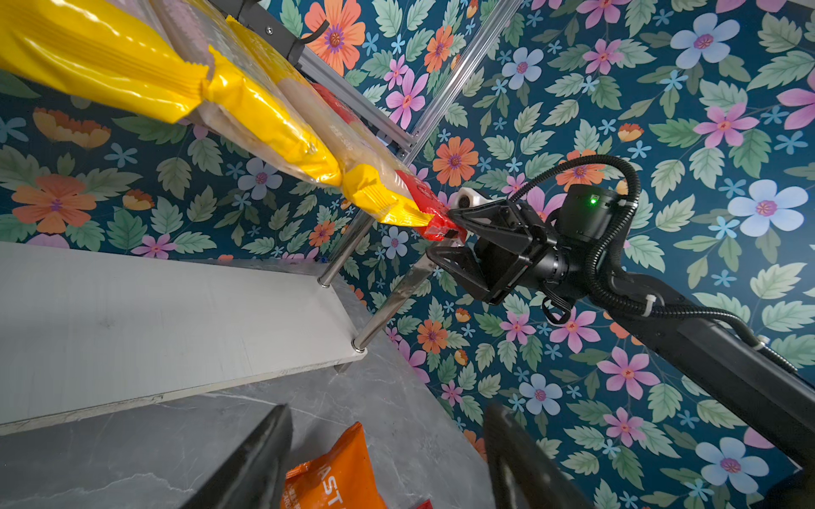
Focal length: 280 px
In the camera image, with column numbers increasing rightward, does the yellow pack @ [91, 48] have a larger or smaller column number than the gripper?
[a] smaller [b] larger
a
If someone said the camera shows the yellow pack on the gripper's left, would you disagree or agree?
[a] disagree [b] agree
b
